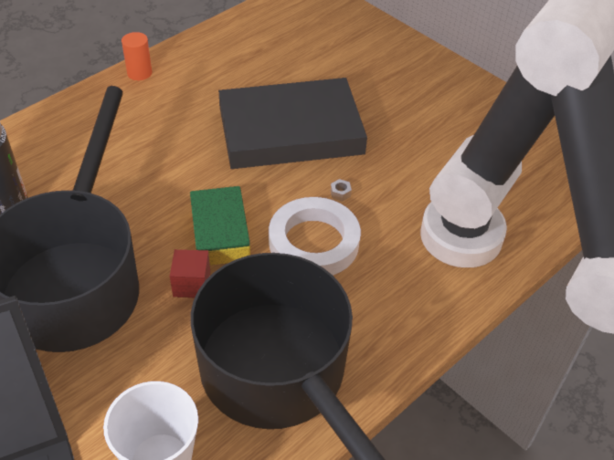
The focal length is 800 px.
**Which lies at a shorter distance from the camera: point (225,94) or the pot at (66,256)?**
pot at (66,256)

**Looking at this photo, what's the depth of the sponge at (220,224) in cm? Number only.**
100.1

**Given 52cm, is the block at (188,272) nearer the camera than that?**
no

**what depth is point (24,255) at
Report lengths in cm. Number only.**
98.1

**Of the two, point (269,53) and point (58,209), which is closest to the camera?**
point (58,209)

**Work out which of point (307,106) and point (280,346) is closer to the camera.**
point (280,346)

**How far is it from the block at (188,272) over to point (24,255) in cm? Number only.**
21.5

**In three-dimensional space, how far apart are the pot at (66,256) and the sponge at (220,224) in cm? Number only.**
19.9

